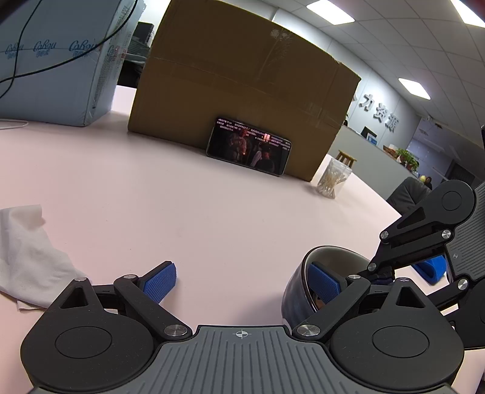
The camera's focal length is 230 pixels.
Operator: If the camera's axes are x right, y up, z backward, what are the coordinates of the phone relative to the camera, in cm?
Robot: [-1.3, 11.6, -38.4]
